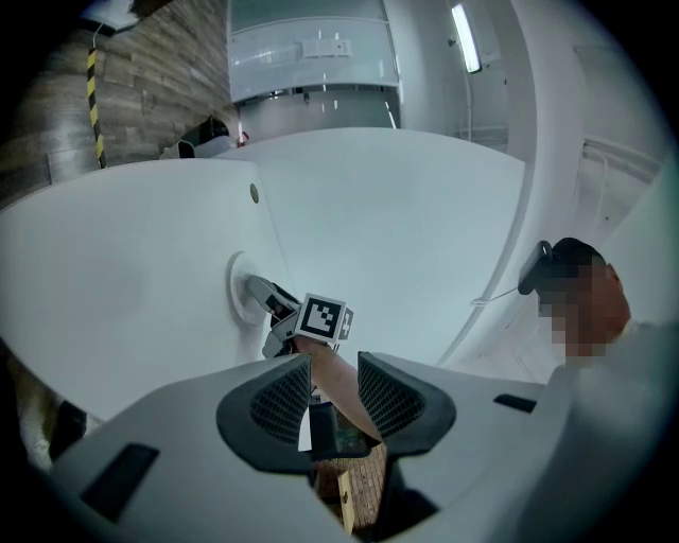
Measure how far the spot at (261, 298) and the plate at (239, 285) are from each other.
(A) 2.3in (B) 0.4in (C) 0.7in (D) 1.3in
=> (A) 2.3in
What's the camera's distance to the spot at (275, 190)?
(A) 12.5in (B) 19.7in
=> (B) 19.7in
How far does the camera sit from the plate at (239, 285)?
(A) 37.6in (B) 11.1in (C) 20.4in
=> (B) 11.1in
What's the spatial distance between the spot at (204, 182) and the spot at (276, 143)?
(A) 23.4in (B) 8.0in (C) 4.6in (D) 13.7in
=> (D) 13.7in
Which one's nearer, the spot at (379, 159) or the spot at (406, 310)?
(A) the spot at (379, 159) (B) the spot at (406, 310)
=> (A) the spot at (379, 159)
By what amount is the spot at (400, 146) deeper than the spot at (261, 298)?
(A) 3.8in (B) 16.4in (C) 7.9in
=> (C) 7.9in
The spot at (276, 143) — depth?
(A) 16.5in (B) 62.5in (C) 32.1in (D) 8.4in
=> (A) 16.5in
